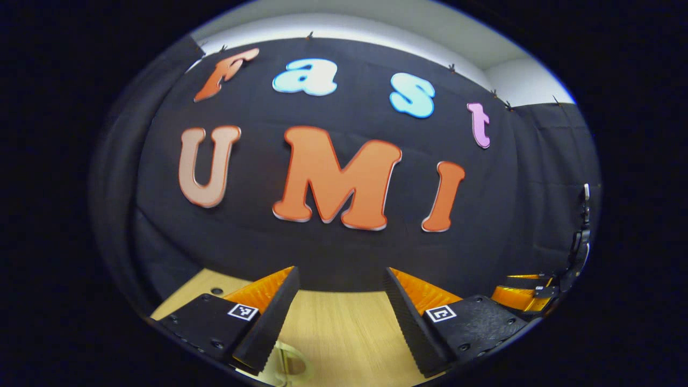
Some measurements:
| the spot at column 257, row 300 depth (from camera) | 8.7 cm. |
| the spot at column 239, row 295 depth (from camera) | 8.6 cm. |
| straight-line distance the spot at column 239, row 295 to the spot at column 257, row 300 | 1.4 cm. |
